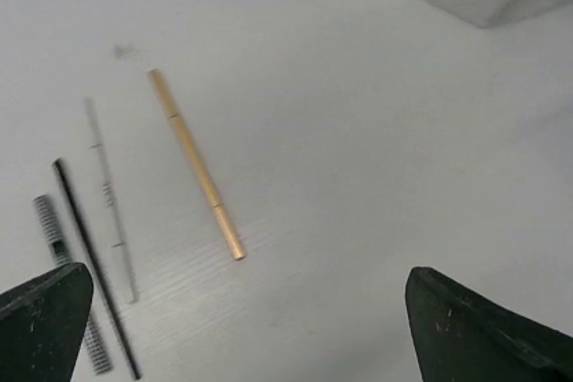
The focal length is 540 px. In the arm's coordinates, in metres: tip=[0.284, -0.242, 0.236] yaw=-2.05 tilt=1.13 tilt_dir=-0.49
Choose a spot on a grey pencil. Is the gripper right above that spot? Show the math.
Grey pencil: at (110, 199)
Going straight down, the gripper lands at: (254, 319)
Offset right in the image ≈ -0.101 m
Offset up in the image ≈ 0.082 m
Image right, in the arm's axes = (cos(yaw), sin(yaw)) = (cos(-2.05), sin(-2.05)) = (-0.461, -0.887)
Image up, in the arm's axes = (-sin(yaw), cos(yaw)) = (0.887, -0.461)
Move = offset right × image right + offset up × image up = -0.101 × (-0.461, -0.887) + 0.082 × (0.887, -0.461) = (0.119, 0.052) m
New position = tip + move = (0.284, -0.242) + (0.119, 0.052) = (0.403, -0.190) m
Length of the move = √(0.119² + 0.052²) = 0.130 m
Lined up (within 0.02 m)? 0.130 ≥ 0.02, so no
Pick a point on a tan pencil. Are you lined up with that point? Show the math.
Tan pencil: at (198, 162)
Going straight down, the gripper lands at: (254, 319)
Offset right in the image ≈ -0.040 m
Offset up in the image ≈ 0.108 m
Image right, in the arm's axes = (cos(yaw), sin(yaw)) = (cos(-2.05), sin(-2.05)) = (-0.461, -0.887)
Image up, in the arm's axes = (-sin(yaw), cos(yaw)) = (0.887, -0.461)
Move = offset right × image right + offset up × image up = -0.040 × (-0.461, -0.887) + 0.108 × (0.887, -0.461) = (0.114, -0.014) m
New position = tip + move = (0.284, -0.242) + (0.114, -0.014) = (0.398, -0.256) m
Length of the move = √(0.114² + (-0.014)²) = 0.115 m
Lined up (within 0.02 m)? 0.115 ≥ 0.02, so no
